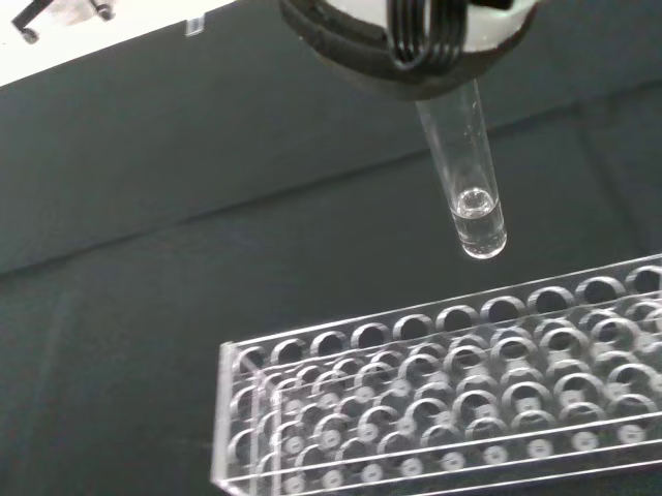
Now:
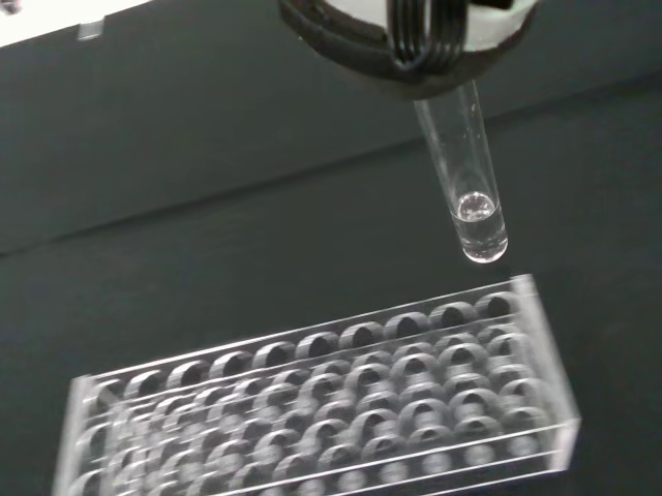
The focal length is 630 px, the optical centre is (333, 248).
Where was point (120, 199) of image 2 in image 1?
[242, 182]
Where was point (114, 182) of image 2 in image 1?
[235, 165]
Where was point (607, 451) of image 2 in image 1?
out of view
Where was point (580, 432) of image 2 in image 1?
out of view
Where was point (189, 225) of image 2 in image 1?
[310, 204]
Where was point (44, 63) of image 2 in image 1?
[161, 57]
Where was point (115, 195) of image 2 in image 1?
[237, 178]
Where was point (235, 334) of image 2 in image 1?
[363, 307]
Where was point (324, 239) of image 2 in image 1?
[448, 213]
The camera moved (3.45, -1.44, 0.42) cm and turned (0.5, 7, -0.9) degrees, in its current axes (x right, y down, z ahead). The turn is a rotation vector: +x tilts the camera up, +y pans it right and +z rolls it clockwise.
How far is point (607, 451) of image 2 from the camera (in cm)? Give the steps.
Match in image 1: out of view, so can't triangulate
Estimated depth ~ 34.2 cm
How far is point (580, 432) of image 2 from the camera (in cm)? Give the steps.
Match in image 1: out of view, so can't triangulate
Estimated depth ~ 35.0 cm
